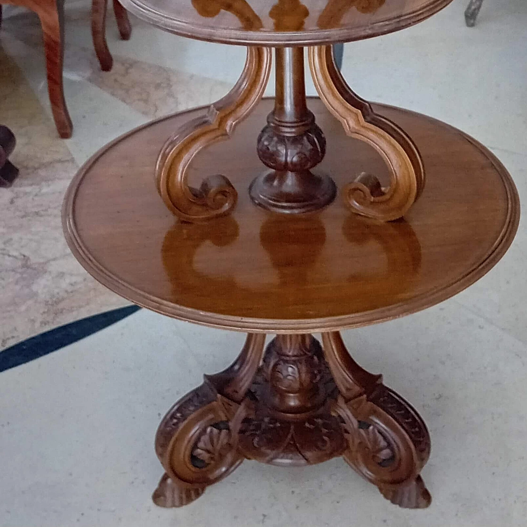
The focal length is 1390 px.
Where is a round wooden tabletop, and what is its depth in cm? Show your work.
Position in the image: (290, 246)
Edges: (67, 236), (516, 225)
Apparent span = √((516 − 67)² + (236 − 225)²) = 449 px
Real span ≈ 60.0 cm
Depth = focal length × real span / apparent span = 1390 × 60.0 / 449 = 185.7 cm
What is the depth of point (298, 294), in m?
1.76
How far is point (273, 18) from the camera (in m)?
1.70
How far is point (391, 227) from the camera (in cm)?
188.1
